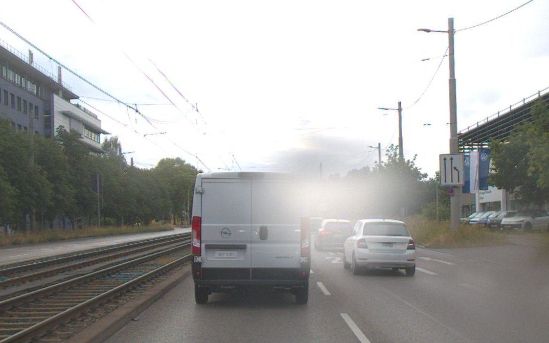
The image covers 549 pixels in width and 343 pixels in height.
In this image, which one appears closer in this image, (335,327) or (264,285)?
(335,327)

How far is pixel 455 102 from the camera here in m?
41.5

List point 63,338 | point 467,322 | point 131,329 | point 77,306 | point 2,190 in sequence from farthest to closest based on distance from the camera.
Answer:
1. point 2,190
2. point 77,306
3. point 467,322
4. point 131,329
5. point 63,338

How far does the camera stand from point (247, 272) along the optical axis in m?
12.5

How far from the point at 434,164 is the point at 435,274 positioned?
21384 mm

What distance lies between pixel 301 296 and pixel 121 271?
10.7m

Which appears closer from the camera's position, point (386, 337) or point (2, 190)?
point (386, 337)

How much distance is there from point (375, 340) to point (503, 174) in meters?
49.2

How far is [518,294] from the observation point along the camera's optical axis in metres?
15.6

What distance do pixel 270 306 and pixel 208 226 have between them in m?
1.79

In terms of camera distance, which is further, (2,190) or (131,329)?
(2,190)

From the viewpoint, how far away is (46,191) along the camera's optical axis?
66177 millimetres

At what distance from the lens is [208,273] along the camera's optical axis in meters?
12.5

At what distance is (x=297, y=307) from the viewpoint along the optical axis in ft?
43.1

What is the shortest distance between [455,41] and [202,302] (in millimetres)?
32141

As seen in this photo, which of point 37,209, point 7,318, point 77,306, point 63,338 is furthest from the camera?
point 37,209

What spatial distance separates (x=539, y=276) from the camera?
67.7ft

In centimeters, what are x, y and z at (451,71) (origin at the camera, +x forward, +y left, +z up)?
(4176, -929, 502)

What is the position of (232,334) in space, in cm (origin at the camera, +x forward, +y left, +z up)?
(1029, 55, -204)

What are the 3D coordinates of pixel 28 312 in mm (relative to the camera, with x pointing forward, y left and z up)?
(12945, 4061, -2215)

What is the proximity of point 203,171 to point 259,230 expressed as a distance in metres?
1.25

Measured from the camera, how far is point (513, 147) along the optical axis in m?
54.8

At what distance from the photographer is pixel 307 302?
13.0 meters
